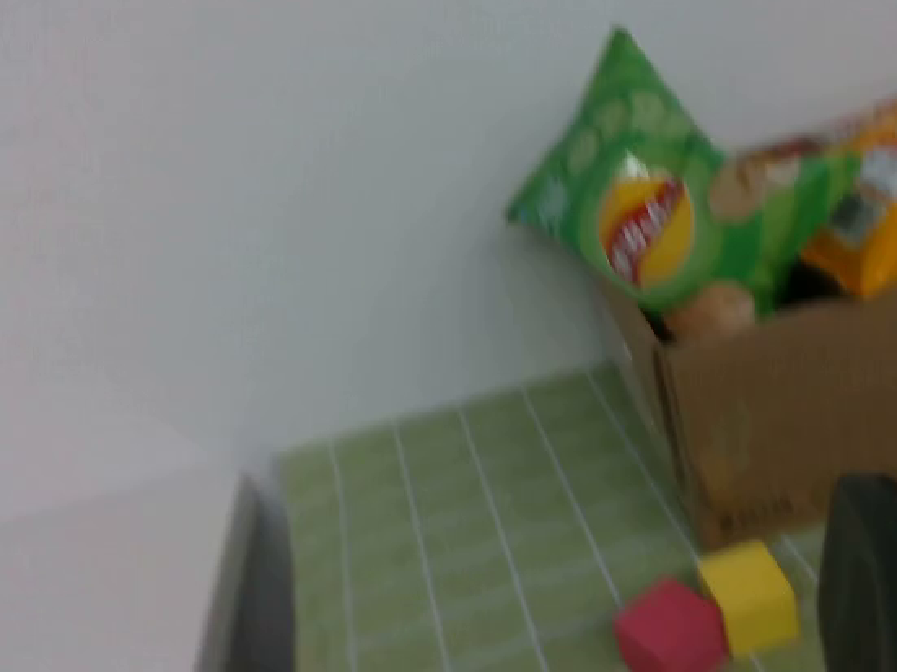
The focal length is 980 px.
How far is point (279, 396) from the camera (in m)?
0.717
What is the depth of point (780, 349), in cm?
47.0
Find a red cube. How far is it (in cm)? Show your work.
Pixel: (671, 630)
Edge pixels: (614, 625), (721, 625)
Size in the image = 721 - 614 = 107 px
Physical size ~ 5.1 cm
Depth = focal length * physical size / size in the image = 980 * 5.1 / 107 = 46.7 cm
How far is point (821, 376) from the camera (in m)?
0.484
